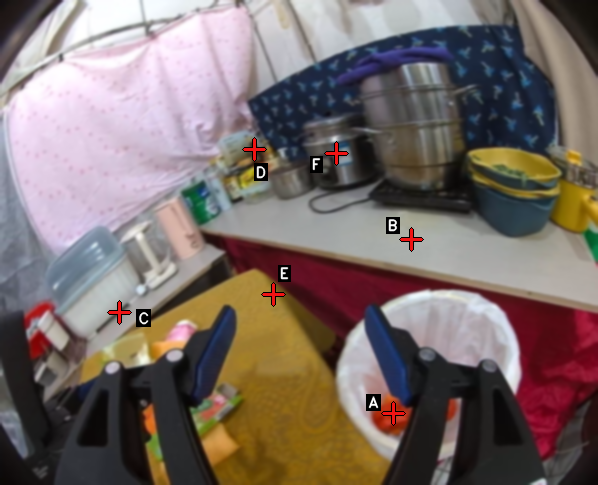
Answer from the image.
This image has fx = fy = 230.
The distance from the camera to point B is forty-four centimetres.
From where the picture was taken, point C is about sixty-seven centimetres away.
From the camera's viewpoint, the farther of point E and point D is point D.
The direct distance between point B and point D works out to ninety-seven centimetres.
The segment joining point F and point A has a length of seventy-one centimetres.
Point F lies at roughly seventy centimetres from the camera.
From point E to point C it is sixty-eight centimetres.
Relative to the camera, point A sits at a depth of twenty-three centimetres.
